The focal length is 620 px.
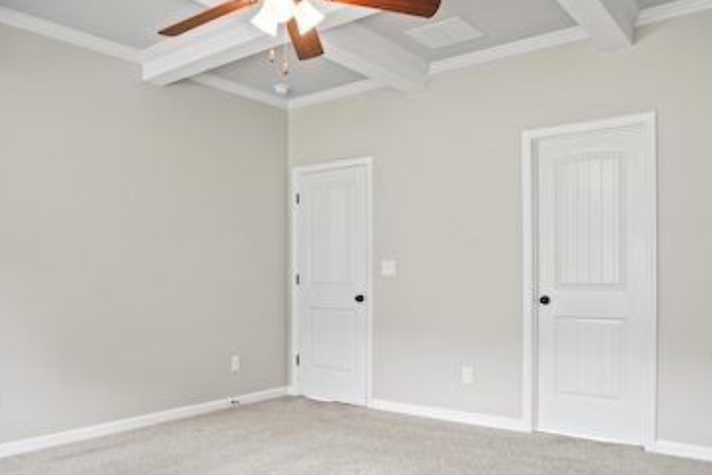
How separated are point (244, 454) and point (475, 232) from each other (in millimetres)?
2267

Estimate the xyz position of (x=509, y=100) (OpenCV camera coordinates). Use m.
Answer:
(1.05, -0.93, 4.54)

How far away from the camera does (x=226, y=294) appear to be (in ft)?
16.4

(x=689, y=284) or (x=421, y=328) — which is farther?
(x=421, y=328)

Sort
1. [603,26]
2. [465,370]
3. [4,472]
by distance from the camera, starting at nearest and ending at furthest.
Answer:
[4,472], [603,26], [465,370]

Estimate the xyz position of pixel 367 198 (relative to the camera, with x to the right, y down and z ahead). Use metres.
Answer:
(0.08, -0.30, 5.17)

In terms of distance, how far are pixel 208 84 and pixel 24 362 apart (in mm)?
2522

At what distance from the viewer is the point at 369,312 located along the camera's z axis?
509 cm

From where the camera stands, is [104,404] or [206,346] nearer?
[104,404]

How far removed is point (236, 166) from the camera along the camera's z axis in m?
5.17

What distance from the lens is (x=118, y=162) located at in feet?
14.0

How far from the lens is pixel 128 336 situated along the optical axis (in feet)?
13.9

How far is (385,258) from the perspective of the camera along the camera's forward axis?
5.05m

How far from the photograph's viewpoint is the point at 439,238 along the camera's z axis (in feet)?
15.7

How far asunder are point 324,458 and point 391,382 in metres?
1.45

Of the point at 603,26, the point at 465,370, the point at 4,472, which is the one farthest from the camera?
the point at 465,370

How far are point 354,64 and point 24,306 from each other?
8.58 ft

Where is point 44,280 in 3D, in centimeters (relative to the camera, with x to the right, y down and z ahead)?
(-197, 27, 376)

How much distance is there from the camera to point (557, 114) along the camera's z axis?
4341 millimetres

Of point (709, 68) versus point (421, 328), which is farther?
point (421, 328)

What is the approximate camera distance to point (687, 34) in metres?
3.93

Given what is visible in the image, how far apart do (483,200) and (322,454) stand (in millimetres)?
2139

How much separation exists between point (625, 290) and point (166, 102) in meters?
3.42
